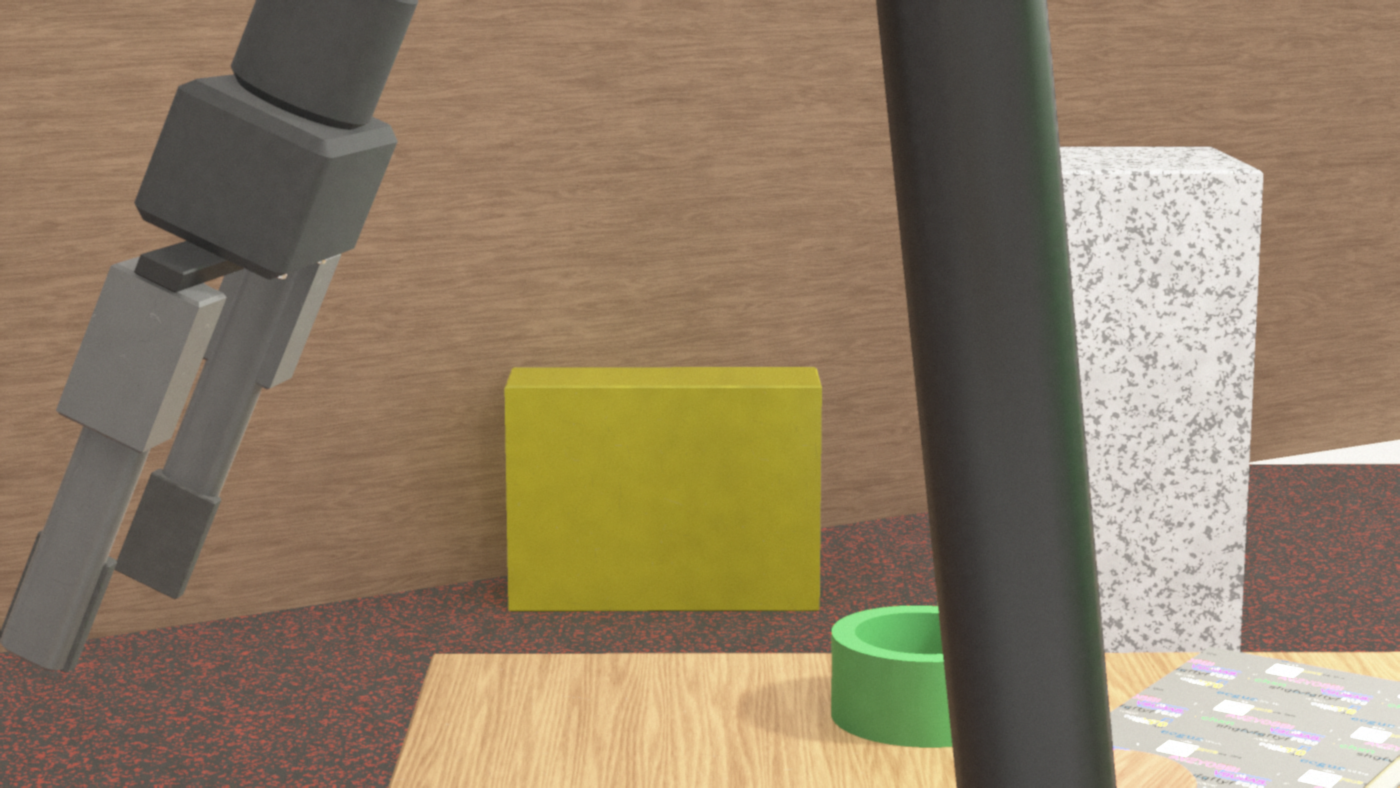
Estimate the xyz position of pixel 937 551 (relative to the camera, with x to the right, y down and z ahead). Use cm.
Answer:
(6.6, 4.4, 65.8)

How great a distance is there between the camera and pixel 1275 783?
3.826ft

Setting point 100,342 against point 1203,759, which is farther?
point 1203,759

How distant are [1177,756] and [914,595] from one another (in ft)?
11.34

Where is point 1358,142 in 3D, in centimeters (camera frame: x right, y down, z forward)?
(158.3, -60.4, 571.8)

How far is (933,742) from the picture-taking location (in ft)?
4.15

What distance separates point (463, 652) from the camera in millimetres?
4299

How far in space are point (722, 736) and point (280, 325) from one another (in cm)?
61.7

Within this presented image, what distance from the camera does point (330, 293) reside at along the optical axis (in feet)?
14.73

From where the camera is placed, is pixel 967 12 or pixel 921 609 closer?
pixel 967 12

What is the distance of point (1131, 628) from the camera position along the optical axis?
141.05 inches

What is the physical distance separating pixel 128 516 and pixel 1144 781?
3665mm

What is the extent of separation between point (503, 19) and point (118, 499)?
13.107 ft

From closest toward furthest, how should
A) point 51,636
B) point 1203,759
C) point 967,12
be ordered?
point 967,12, point 51,636, point 1203,759

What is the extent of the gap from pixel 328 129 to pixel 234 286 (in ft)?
0.29

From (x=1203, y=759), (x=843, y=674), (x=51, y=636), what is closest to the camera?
(x=51, y=636)

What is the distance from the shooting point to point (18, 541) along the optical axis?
4279mm

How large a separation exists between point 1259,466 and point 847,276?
1.28 m

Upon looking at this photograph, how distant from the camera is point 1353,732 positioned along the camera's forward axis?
1.24 metres

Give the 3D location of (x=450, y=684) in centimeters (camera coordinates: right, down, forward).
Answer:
(-14.3, 16.7, 136.8)

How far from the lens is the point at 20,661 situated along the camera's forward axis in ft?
13.94

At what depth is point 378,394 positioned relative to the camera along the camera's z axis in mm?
4574
